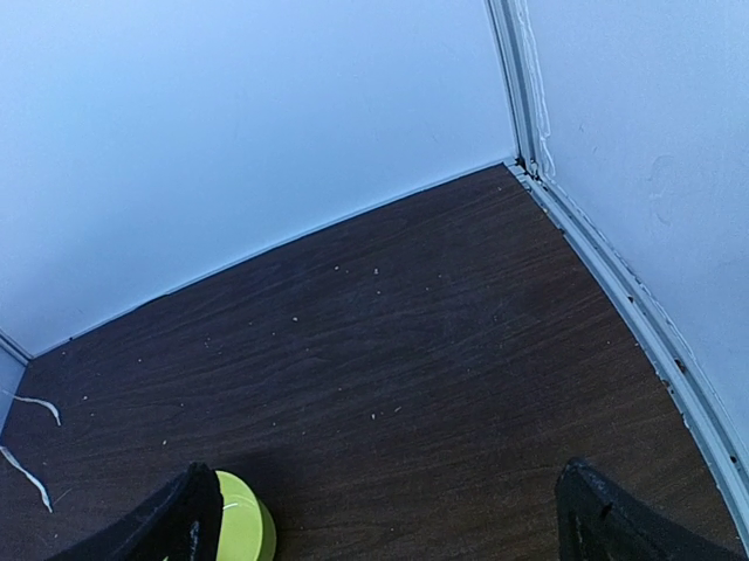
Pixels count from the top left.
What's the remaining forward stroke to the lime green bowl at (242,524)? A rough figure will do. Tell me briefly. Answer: Still 116 millimeters.
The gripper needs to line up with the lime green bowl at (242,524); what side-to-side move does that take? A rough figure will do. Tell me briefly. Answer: Just about 124 millimeters left.
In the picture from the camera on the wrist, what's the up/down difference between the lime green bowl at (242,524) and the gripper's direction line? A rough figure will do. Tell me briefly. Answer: About 230 millimeters down.
